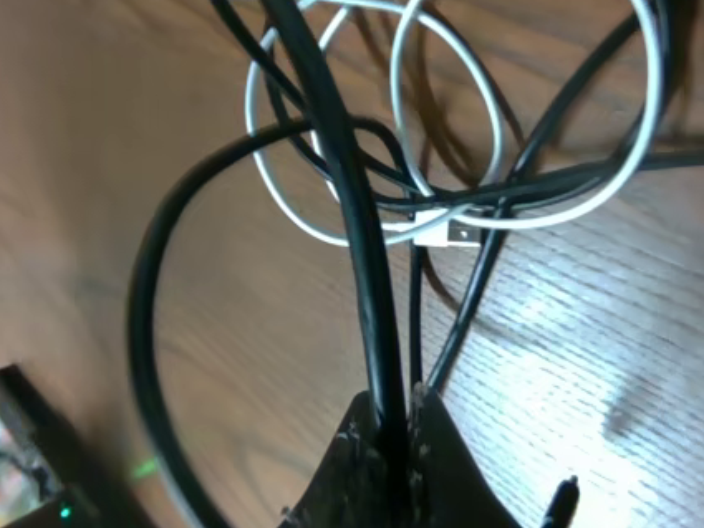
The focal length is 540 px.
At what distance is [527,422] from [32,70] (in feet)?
1.36

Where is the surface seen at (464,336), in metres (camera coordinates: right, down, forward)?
(0.044, 0.028, 0.205)

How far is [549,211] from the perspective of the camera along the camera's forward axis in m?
0.17

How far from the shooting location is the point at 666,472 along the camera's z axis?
16.5cm

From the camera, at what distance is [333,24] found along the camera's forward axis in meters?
0.21

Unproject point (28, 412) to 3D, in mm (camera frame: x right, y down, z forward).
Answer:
(-310, 143, 541)

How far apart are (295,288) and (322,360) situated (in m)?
0.04

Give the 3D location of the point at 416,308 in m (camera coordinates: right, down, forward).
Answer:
(0.026, 0.018, 0.215)

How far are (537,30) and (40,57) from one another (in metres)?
0.37

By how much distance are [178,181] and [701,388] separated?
26.8 cm

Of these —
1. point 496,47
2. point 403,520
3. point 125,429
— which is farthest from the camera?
point 125,429

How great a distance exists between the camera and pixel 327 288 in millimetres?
249

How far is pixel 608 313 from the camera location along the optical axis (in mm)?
166

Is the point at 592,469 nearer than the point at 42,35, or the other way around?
the point at 592,469

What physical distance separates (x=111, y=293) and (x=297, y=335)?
0.642 feet

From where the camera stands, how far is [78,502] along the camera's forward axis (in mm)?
466

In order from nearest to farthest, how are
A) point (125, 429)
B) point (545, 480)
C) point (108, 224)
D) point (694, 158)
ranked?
point (694, 158) → point (545, 480) → point (108, 224) → point (125, 429)

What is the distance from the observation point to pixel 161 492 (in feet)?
1.39

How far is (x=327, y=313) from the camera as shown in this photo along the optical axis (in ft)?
0.83

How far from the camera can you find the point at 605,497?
0.595ft

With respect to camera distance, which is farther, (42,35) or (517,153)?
(42,35)

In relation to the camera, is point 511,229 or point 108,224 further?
point 108,224

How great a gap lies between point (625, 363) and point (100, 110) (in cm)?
33.3
